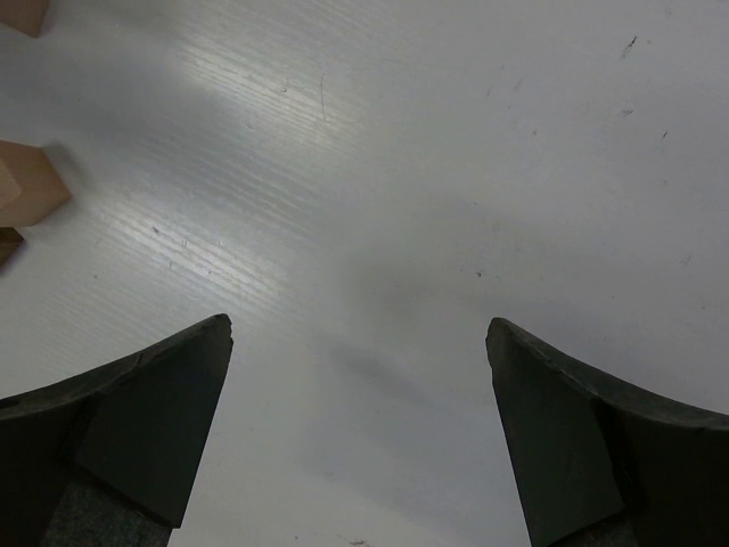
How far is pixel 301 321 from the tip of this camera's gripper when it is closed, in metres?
0.083

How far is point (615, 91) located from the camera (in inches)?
7.95

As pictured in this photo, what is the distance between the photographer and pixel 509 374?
124 mm

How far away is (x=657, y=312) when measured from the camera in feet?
0.694

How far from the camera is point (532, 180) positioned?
20.9 centimetres

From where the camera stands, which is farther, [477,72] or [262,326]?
[262,326]

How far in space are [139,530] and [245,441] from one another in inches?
5.82

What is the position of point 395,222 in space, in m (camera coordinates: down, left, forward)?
(-0.023, -0.011, 0.217)

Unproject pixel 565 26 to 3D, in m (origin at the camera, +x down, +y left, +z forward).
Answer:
(-0.110, -0.087, 0.201)

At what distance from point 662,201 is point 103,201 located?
273 millimetres

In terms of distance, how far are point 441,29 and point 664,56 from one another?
10.1 cm

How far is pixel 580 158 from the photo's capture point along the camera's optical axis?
0.207m

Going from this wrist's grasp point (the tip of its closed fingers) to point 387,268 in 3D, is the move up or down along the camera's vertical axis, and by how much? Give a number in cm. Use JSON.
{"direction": "up", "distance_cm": 2.0}

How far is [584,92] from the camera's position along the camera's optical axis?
0.203 metres

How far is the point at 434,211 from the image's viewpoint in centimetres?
21.5

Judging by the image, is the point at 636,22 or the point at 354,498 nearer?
the point at 636,22

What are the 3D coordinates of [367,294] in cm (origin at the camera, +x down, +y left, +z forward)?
(1.2, 0.3, 22.2)

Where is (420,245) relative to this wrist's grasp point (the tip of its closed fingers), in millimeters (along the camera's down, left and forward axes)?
(-31, -28, 68)

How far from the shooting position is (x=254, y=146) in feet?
0.714

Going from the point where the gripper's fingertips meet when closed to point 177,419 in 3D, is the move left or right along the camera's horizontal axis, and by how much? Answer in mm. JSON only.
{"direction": "left", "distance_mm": 44}

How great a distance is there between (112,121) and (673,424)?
25.4cm

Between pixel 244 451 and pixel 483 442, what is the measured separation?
125 mm

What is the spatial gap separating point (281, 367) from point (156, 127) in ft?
0.444

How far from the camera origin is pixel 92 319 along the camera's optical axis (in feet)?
0.771
